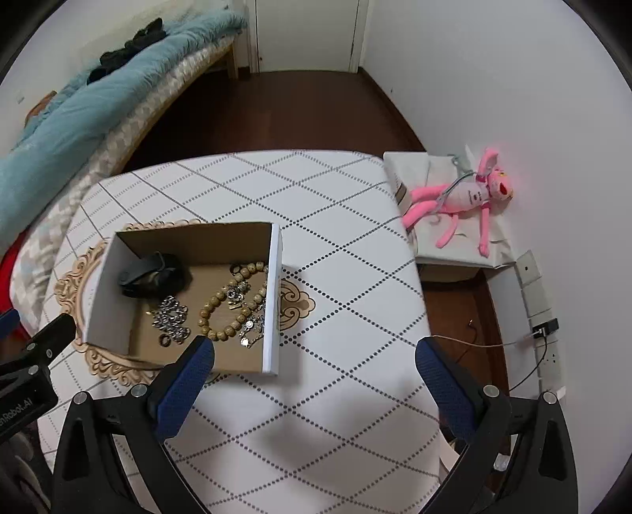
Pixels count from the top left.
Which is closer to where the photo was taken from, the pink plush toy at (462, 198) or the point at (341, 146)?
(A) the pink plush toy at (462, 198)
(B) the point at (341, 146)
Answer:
A
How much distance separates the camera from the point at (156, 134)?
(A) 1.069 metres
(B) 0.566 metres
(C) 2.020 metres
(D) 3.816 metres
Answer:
A
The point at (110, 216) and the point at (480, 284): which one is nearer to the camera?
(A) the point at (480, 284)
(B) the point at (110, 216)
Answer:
B
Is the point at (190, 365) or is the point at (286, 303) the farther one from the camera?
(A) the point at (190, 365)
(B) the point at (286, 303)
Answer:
B
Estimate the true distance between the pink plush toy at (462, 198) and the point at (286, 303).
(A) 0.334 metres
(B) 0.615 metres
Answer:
B
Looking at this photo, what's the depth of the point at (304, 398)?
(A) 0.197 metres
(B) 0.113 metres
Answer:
A
